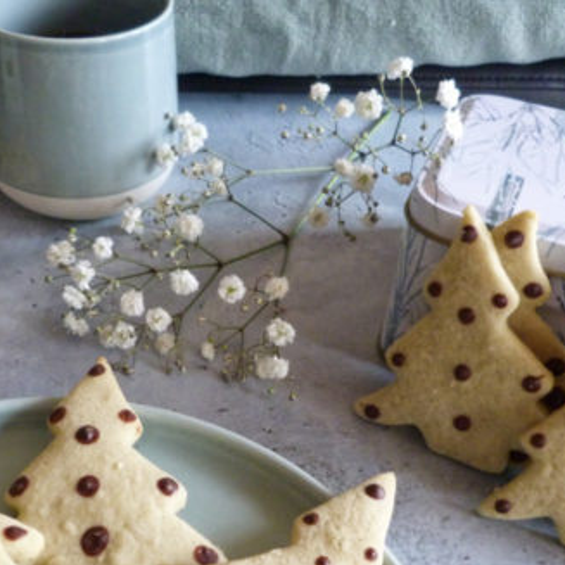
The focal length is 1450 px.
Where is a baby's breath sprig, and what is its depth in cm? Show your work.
Location: (251, 282)
Opposite edges: (75, 334), (451, 82)
Apparent size = sqrt((451 - 75)^2 + (334 - 82)^2) = 453 px
True size: about 16.3 cm
Depth = focal length * true size / apparent size = 1450 * 16.3 / 453 = 52.2 cm
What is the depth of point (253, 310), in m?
0.52
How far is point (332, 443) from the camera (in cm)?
47.4
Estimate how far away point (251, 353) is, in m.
0.50
